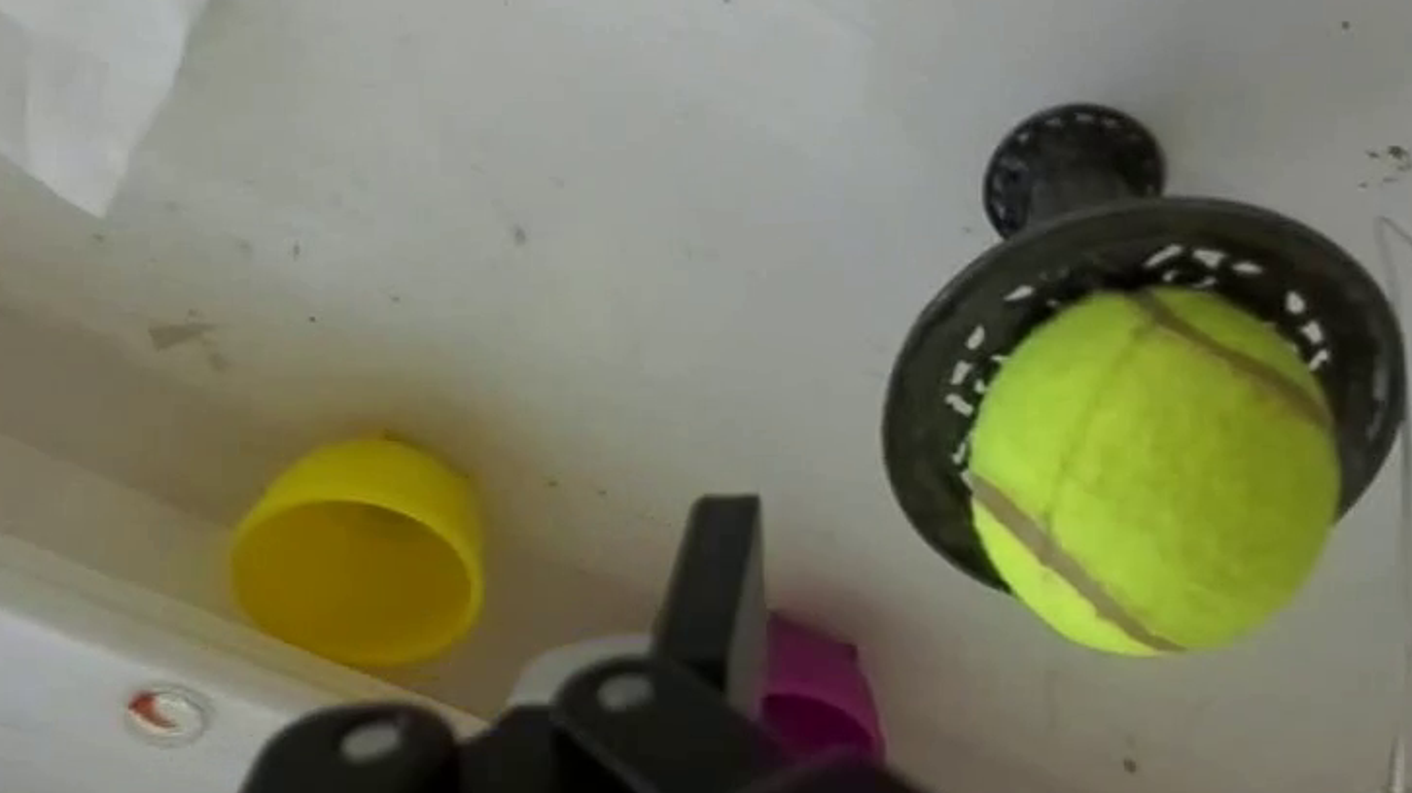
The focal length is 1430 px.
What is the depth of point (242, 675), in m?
0.315
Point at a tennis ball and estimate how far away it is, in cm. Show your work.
Location: (1156, 467)
Opposite edges: (970, 490), (1334, 452)
Apparent size = √((1334 − 970)² + (490 − 452)²) = 366 px
Physical size ≈ 5.9 cm
Distance = focal length × physical size ÷ apparent size = 1430 × 5.9 ÷ 366 = 23.1 cm
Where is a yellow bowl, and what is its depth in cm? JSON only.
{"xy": [360, 539], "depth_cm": 36.6}
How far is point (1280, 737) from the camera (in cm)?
44.8
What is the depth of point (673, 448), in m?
0.367
